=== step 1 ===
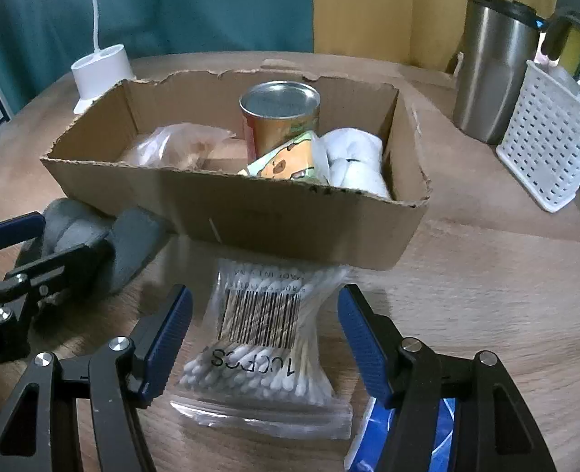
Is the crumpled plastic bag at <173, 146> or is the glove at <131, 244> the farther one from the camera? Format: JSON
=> {"result": "crumpled plastic bag"}
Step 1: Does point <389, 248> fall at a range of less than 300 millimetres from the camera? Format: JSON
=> {"result": true}
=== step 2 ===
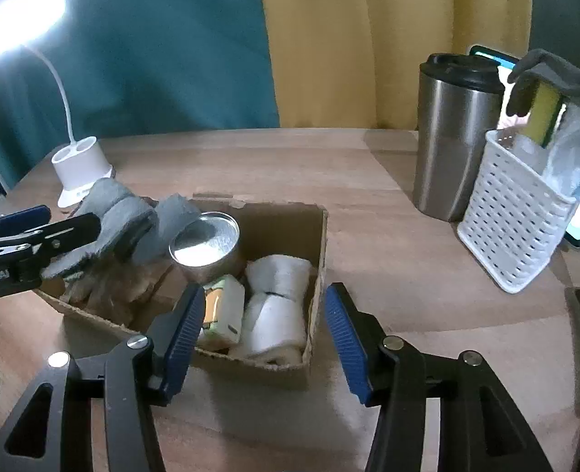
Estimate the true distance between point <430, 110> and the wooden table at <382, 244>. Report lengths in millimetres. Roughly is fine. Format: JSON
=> {"result_mm": 138}
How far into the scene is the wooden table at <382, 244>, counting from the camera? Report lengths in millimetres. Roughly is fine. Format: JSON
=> {"result_mm": 269}
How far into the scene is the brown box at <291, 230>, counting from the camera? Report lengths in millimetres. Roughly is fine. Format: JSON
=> {"result_mm": 225}
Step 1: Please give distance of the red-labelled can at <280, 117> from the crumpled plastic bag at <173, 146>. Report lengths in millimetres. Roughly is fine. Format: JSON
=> {"result_mm": 79}
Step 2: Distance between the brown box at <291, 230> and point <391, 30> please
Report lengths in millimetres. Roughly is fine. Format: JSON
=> {"result_mm": 334}
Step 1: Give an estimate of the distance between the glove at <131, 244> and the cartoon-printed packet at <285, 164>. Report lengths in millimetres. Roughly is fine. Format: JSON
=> {"result_mm": 103}
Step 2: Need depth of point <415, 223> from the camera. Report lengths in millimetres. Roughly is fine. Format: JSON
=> {"result_mm": 285}
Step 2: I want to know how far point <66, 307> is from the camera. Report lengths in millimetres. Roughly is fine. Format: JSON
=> {"result_mm": 155}
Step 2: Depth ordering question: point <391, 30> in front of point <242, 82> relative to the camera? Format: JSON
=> {"result": true}
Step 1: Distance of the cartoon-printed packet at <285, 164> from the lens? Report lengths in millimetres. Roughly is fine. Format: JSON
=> {"result_mm": 154}
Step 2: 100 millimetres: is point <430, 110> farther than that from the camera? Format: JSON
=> {"result": true}
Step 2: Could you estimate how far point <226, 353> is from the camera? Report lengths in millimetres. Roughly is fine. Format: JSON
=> {"result_mm": 174}
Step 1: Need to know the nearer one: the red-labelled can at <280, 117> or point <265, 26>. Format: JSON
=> {"result": "red-labelled can at <280, 117>"}
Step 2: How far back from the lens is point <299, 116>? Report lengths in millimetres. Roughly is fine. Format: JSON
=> {"result_mm": 441}
